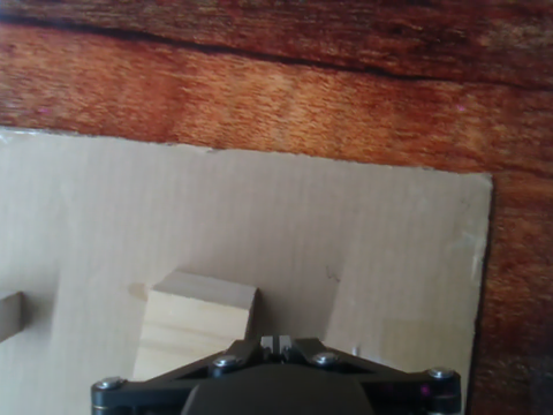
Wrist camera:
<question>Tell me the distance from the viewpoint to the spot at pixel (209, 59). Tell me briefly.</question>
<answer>In this image, the depth of the spot at pixel (209, 59) is roughly 358 mm.</answer>
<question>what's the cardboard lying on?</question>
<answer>the cardboard is lying on a reddish-brown wood-grain surface.</answer>
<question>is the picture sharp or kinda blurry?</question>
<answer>a bit soft and blurry</answer>
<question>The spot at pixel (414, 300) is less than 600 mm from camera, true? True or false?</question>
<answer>true</answer>
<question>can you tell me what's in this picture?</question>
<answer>a black gripper is over a sheet of cardboard with a pale wooden block on it and part of another at the left edge, all on a reddish-brown wood-grain surface.</answer>
